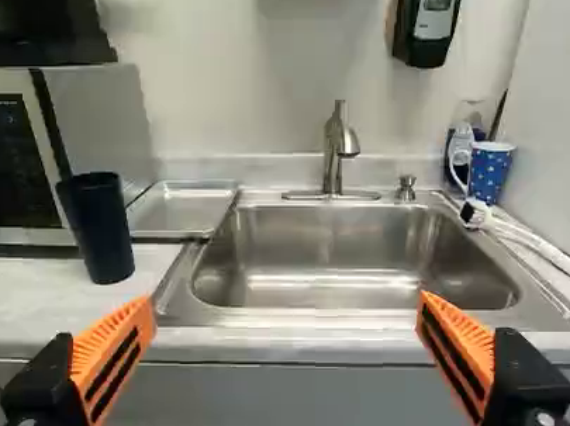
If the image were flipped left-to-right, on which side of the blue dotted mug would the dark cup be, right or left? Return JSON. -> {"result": "right"}
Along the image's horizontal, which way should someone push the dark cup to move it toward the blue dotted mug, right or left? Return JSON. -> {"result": "right"}
